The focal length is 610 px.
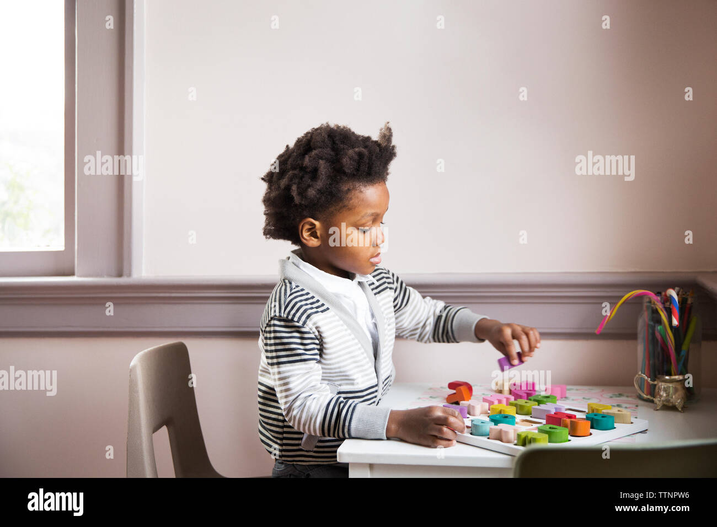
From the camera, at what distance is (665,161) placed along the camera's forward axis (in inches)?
54.8

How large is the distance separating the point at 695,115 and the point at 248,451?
1.33m

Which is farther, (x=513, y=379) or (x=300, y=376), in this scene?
(x=513, y=379)

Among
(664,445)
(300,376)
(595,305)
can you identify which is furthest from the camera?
(595,305)

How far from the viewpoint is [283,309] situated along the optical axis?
1079 mm

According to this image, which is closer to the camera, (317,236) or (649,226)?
(317,236)

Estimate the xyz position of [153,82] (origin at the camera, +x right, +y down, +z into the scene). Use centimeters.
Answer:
(-52, -46, 153)

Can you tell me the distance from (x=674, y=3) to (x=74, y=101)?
1.48 m

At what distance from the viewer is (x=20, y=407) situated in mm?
1576

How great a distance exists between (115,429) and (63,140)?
0.77 meters

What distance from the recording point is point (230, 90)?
151 cm

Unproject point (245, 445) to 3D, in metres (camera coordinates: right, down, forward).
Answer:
(-0.29, 0.46, 1.53)

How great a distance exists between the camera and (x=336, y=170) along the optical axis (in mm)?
1131

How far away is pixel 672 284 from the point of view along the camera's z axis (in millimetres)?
1352

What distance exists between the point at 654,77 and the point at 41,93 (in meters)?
1.53

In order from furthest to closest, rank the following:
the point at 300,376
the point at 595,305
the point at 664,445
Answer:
1. the point at 595,305
2. the point at 300,376
3. the point at 664,445

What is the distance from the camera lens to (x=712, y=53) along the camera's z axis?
1.37 m

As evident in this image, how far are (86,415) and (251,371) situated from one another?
1.50ft

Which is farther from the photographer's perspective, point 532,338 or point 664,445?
point 532,338

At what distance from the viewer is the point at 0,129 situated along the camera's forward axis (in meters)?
1.63

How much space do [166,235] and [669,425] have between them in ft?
3.90

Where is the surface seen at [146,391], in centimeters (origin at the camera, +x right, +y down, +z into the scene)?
(-40, 24, 113)

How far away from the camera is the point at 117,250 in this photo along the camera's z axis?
152cm
